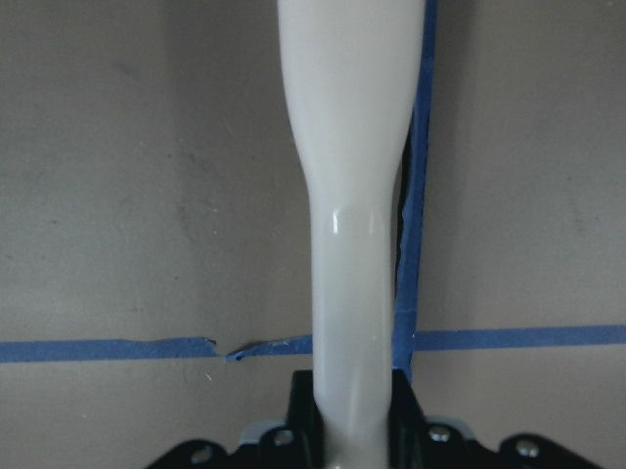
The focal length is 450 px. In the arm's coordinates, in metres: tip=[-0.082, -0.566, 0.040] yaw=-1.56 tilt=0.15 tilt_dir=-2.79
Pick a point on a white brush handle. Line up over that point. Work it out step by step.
White brush handle: pixel (348, 51)
Spot straight below the gripper: (349, 401)
Offset right in the image ≈ -0.003 m
Offset up in the image ≈ 0.113 m
Image right, in the arm's axes = (cos(yaw), sin(yaw)) = (cos(-1.56), sin(-1.56)) = (0.011, -1.000)
Image up, in the arm's axes = (-sin(yaw), cos(yaw)) = (1.000, 0.011)
Move = offset right * image right + offset up * image up = -0.003 * (0.011, -1.000) + 0.113 * (1.000, 0.011) = (0.113, 0.004) m
Target = tip + move = (-0.082, -0.566) + (0.113, 0.004) = (0.031, -0.562) m
Length of the move = sqrt(0.113^2 + 0.004^2) = 0.113 m
Lined up before the move (within 0.02 m)? 0.113 >= 0.02, so no
